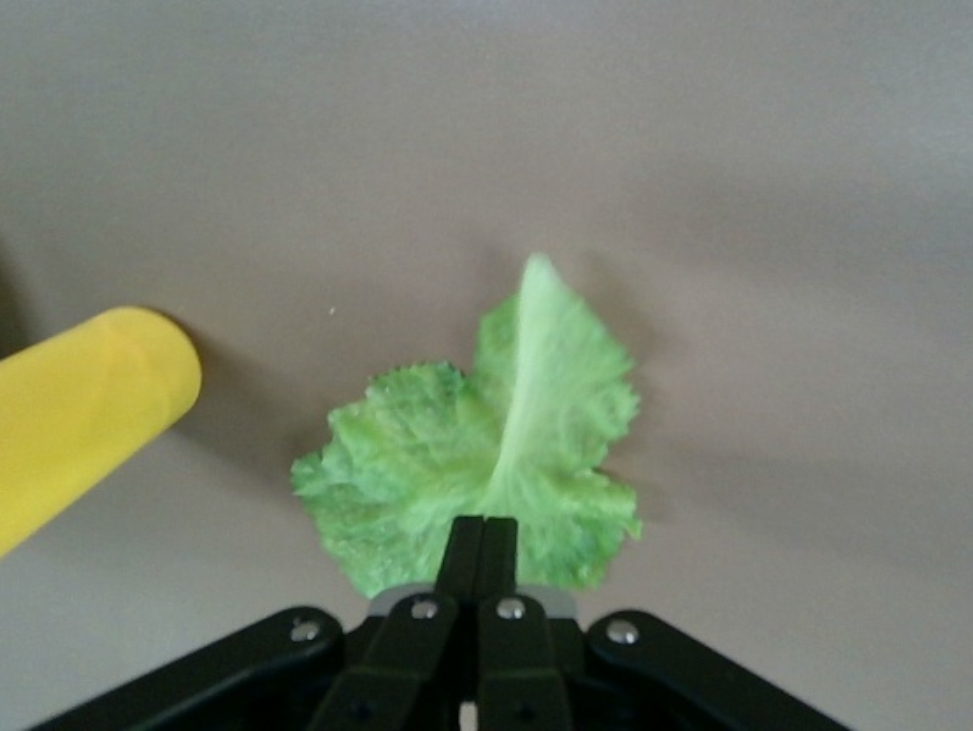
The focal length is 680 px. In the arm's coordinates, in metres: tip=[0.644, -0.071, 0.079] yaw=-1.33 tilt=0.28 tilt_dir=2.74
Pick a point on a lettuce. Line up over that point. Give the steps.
Lettuce: at (506, 440)
Where the gripper would land: (525, 447)
Error right in the image ~ -0.007 m
Error up in the image ~ 0.002 m
Image right, in the arm's axes = (cos(yaw), sin(yaw)) = (cos(-1.33), sin(-1.33)) = (0.238, -0.971)
Image up, in the arm's axes = (-sin(yaw), cos(yaw)) = (0.971, 0.238)
Move = error right * image right + error up * image up = -0.007 * (0.238, -0.971) + 0.002 * (0.971, 0.238) = (0.000, 0.007) m
Target = tip + move = (0.644, -0.071) + (0.000, 0.007) = (0.644, -0.064) m
Distance to move = sqrt(0.000**2 + 0.007**2) = 0.007 m
Lined up already (within 0.02 m)? 0.007 < 0.02, so yes
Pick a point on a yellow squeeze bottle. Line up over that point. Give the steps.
Yellow squeeze bottle: at (58, 413)
Where the gripper would land: (525, 447)
Error right in the image ~ -0.133 m
Error up in the image ~ 0.019 m
Image right, in the arm's axes = (cos(yaw), sin(yaw)) = (cos(-1.33), sin(-1.33)) = (0.238, -0.971)
Image up, in the arm's axes = (-sin(yaw), cos(yaw)) = (0.971, 0.238)
Move = error right * image right + error up * image up = -0.133 * (0.238, -0.971) + 0.019 * (0.971, 0.238) = (-0.013, 0.134) m
Target = tip + move = (0.644, -0.071) + (-0.013, 0.134) = (0.631, 0.063) m
Distance to move = sqrt((-0.013)**2 + 0.134**2) = 0.135 m
Lined up already (within 0.02 m)? 0.135 >= 0.02, so no
